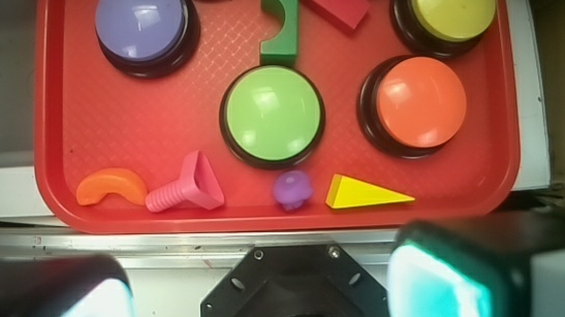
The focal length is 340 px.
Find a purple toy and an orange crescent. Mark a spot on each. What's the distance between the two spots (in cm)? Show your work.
Purple toy: pixel (292, 189), depth ≈ 26.8 cm
Orange crescent: pixel (111, 187), depth ≈ 27.1 cm
Difference in the image plane ≈ 14.5 cm
Depth difference = 27.1 − 26.8 = 0.3 cm
Distance = √(difference in the image plane² + depth difference²) = √(14.5² + 0.3²) = 14.5 cm
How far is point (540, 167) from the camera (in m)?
0.303
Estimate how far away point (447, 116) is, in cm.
25.9
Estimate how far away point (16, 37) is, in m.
0.308
